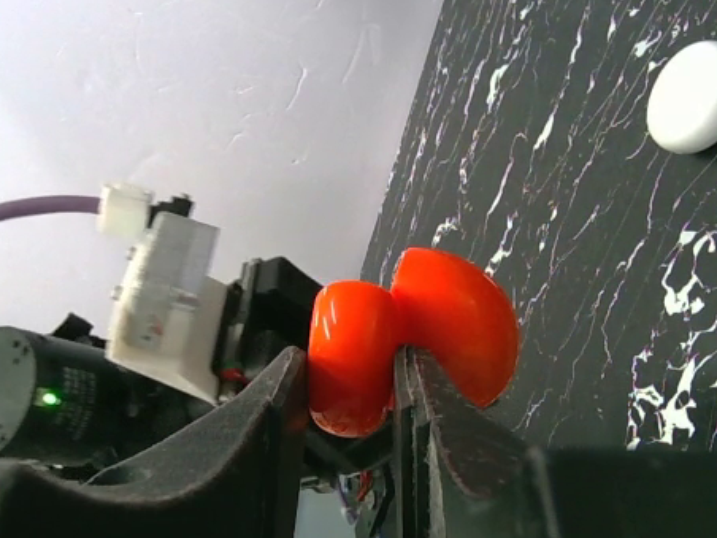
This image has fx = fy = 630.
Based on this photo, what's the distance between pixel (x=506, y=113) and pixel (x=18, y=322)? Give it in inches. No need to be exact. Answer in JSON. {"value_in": 30}
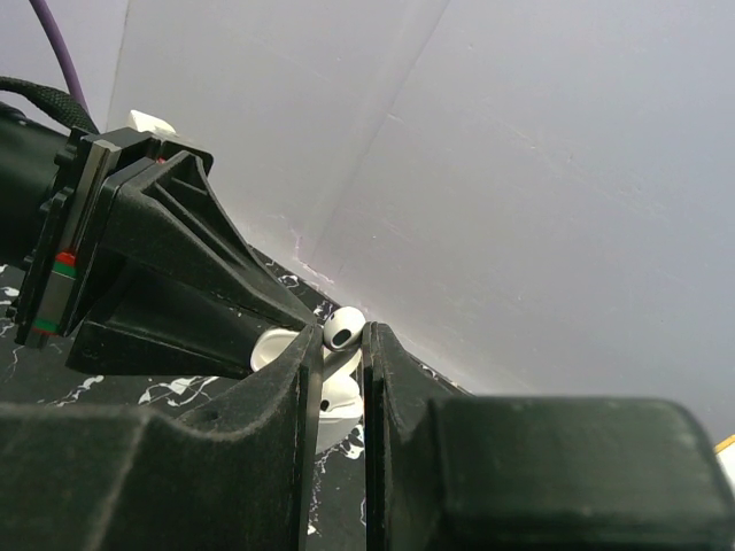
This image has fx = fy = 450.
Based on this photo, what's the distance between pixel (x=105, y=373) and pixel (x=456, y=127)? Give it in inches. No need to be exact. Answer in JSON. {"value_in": 18}
